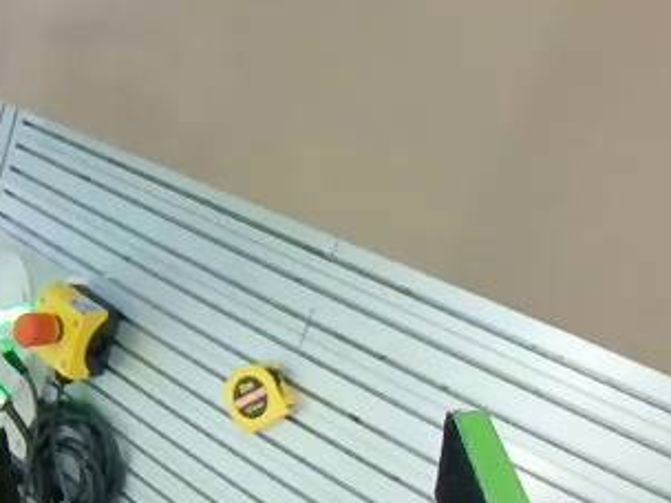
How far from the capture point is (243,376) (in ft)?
2.373

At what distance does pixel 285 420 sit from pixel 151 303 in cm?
19.6

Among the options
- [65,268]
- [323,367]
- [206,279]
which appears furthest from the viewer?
[65,268]

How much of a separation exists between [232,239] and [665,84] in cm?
44.4

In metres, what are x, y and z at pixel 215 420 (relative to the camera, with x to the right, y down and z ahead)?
(-0.115, 0.166, 0.769)

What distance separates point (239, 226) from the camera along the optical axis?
754 millimetres

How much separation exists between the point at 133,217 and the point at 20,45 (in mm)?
218

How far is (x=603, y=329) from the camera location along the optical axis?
1.487ft

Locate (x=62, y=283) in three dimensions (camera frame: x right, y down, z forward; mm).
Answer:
(-291, 36, 826)

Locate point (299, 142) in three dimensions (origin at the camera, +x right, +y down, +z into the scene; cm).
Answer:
(-2.5, -7.6, 55.8)

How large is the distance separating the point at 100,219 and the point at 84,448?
0.834 ft

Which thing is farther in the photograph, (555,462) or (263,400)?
(263,400)

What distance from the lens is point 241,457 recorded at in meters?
0.750

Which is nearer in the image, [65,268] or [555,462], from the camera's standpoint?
[555,462]

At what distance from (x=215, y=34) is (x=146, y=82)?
0.076 m

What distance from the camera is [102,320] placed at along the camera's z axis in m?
0.803

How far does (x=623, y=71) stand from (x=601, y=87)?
16 mm

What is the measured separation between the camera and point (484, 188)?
49.0cm

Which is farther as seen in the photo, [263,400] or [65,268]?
[65,268]

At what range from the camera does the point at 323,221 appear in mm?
548

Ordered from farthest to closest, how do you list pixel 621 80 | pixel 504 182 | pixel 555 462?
pixel 555 462 → pixel 504 182 → pixel 621 80

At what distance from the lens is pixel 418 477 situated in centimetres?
65.9

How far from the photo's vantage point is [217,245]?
76.9 cm
